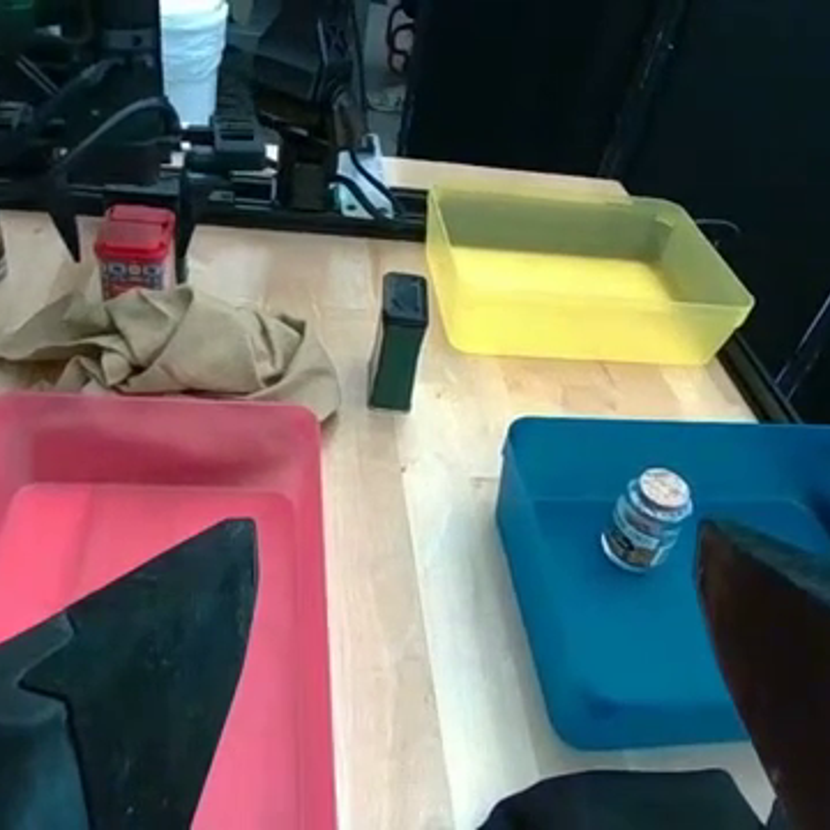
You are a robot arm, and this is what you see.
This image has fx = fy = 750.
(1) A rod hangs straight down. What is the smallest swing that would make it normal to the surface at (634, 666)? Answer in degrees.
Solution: 1°
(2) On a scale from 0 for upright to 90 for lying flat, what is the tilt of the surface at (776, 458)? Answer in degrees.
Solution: 8°
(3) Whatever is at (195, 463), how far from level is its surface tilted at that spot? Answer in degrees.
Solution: 82°
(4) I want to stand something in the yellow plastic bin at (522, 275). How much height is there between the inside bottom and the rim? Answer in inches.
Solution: 2.5 inches
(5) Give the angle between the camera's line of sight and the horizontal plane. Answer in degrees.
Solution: 41°
